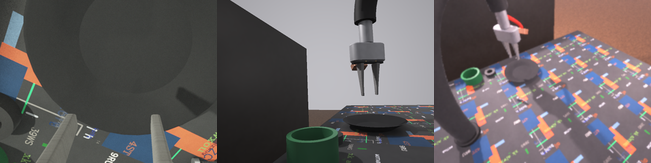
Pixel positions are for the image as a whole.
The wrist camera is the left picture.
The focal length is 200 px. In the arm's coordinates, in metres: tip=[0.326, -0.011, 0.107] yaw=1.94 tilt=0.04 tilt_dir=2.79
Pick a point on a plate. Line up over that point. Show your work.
Plate: pixel (134, 57)
Spot straight below the gripper: (121, 59)
Gap right in the picture ≈ 0.013 m
Gap up in the picture ≈ 0.001 m
Picture right, in the arm's axes = (cos(yaw), sin(yaw)) = (cos(1.94), sin(1.94)) = (-0.361, 0.933)
Picture up, in the arm's axes = (-sin(yaw), cos(yaw)) = (-0.933, -0.361)
Move = gap right · picture right + gap up · picture up = 0.013 · (-0.361, 0.933) + 0.001 · (-0.933, -0.361) = (-0.006, 0.012) m
New position = tip + move = (0.326, -0.011) + (-0.006, 0.012) = (0.320, 0.001) m
Length of the move = √((-0.006)² + 0.012²) = 0.013 m
Lined up before the move (within 0.02 m)? 0.013 < 0.02, so yes
